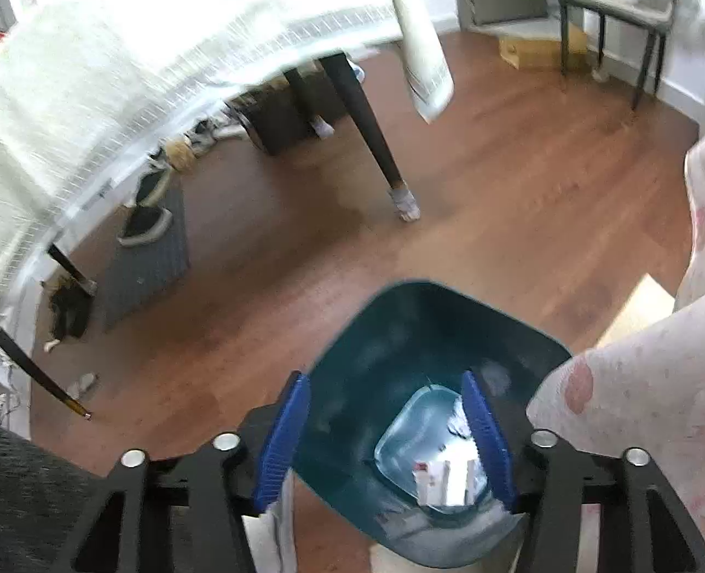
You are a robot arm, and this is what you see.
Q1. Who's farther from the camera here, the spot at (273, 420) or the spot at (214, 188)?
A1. spot at (214, 188)

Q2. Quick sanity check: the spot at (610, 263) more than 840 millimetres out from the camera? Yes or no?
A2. No.

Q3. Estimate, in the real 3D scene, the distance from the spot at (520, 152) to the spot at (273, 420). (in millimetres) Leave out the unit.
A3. 958

